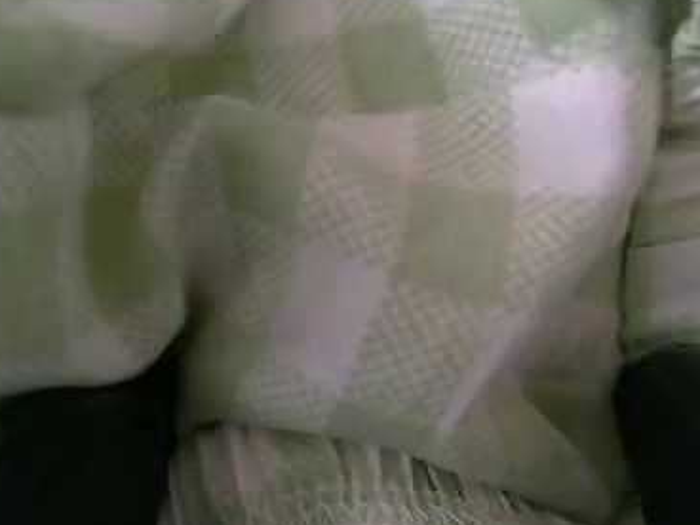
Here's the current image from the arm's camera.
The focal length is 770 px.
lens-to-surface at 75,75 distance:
6cm
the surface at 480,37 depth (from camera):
8cm
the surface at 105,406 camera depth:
7cm
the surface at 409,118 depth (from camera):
8cm
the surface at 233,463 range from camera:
8cm
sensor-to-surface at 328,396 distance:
8cm
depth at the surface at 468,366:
8cm
